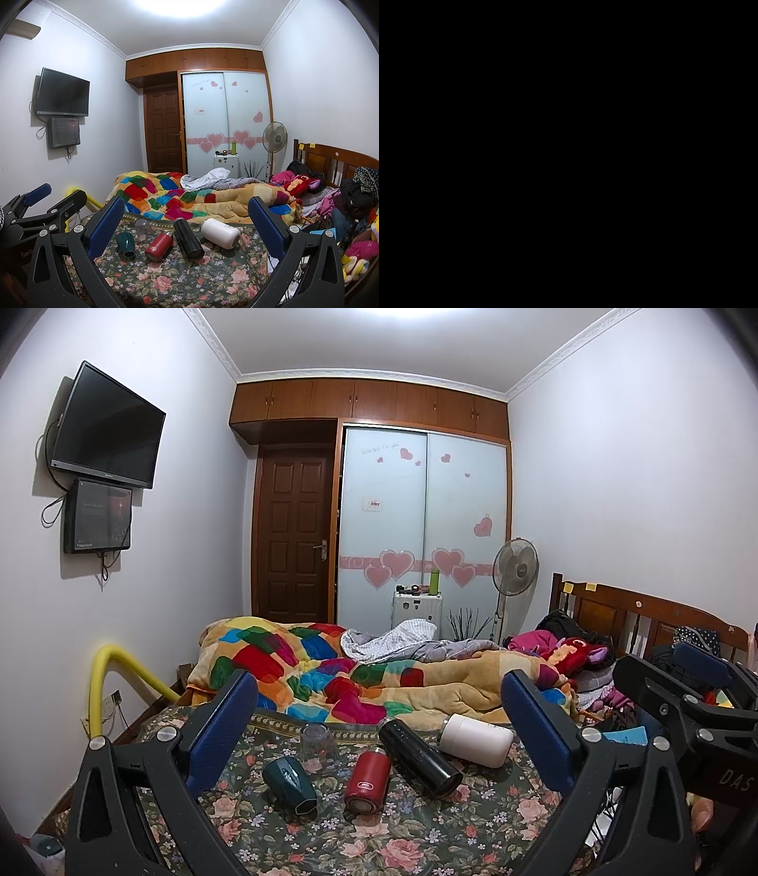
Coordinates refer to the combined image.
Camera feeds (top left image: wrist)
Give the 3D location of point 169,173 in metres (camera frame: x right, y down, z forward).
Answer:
(-0.146, 0.166, 1.423)

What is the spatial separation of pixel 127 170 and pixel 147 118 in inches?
47.78

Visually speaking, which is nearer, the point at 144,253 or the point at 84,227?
the point at 84,227

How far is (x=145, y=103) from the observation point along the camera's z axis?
2.940 metres

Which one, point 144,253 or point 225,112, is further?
point 225,112

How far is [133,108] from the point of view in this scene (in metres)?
2.678

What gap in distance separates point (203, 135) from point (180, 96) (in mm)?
738

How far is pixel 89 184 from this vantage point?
1.456 m

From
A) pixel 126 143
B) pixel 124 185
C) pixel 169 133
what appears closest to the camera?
pixel 124 185

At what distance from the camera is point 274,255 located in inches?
2.49

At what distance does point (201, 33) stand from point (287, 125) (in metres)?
1.840

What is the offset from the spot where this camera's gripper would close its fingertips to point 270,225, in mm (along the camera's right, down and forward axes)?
(55, 9, -52)

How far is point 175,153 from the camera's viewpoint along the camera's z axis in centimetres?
302.7

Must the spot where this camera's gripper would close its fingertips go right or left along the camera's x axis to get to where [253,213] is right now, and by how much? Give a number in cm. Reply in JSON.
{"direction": "right", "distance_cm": 5.5}

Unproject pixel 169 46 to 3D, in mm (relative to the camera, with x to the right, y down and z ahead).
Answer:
(-268, -1917, 2004)

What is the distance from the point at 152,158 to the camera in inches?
123.03

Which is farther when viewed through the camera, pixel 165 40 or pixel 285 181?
pixel 165 40

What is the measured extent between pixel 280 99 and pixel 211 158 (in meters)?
1.449

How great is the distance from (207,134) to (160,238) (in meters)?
2.006

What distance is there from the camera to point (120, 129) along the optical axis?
224.0cm

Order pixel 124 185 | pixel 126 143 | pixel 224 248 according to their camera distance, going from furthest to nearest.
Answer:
pixel 126 143, pixel 124 185, pixel 224 248

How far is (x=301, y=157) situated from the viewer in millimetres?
1254

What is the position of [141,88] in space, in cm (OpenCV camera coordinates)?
(-95.0, -148.2, 287.1)

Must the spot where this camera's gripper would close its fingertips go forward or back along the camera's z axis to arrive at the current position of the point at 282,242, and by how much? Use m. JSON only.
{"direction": "back", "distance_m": 0.069}

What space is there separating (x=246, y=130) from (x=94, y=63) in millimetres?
2468

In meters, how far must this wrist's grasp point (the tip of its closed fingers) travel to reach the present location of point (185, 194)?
0.966

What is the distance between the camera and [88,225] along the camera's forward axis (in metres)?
0.072
